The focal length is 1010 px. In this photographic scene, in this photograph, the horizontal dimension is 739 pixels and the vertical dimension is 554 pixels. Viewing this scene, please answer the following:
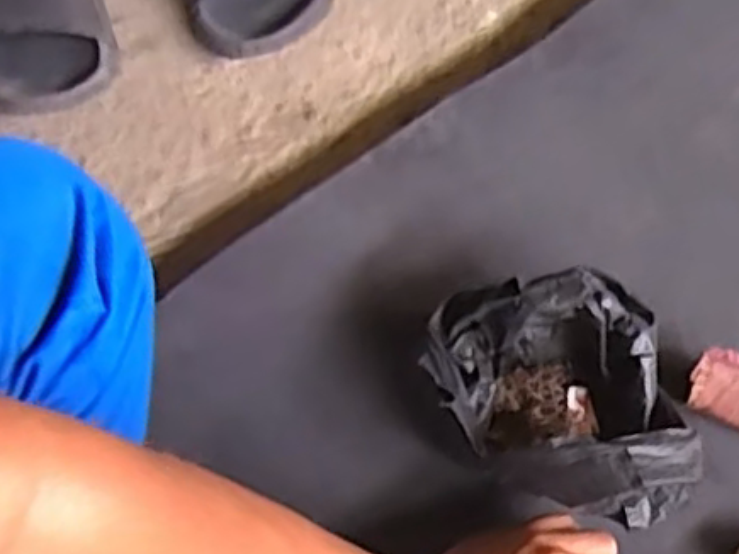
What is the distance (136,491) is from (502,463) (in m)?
0.229

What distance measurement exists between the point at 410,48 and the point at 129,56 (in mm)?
213

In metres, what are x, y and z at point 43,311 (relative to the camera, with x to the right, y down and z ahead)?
(-0.158, 0.021, 0.553)

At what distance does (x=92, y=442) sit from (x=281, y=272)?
13.17 inches

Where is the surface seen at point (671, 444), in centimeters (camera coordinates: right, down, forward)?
(17.2, 9.5, 54.8)

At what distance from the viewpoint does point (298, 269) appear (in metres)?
0.714

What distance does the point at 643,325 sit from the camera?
59.8 cm

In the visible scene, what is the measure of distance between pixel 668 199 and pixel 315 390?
0.285m

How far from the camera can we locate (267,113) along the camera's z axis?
826mm

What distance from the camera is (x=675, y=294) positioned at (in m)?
0.681

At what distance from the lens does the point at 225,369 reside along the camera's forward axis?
687 millimetres

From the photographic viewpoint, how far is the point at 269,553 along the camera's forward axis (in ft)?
1.429

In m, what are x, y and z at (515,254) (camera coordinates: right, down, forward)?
(0.105, -0.016, 0.708)

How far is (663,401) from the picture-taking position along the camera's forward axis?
63.0cm

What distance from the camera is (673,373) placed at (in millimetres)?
661

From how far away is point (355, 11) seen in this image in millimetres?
844
